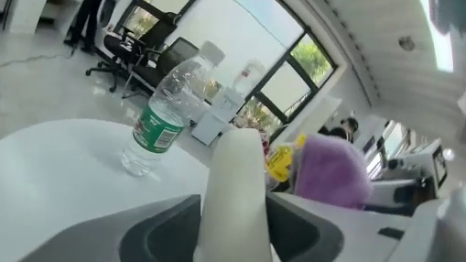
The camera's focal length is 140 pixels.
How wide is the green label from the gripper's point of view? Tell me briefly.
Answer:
It's about 0.060 m across.
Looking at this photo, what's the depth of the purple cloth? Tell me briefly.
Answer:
It's 0.127 m away.
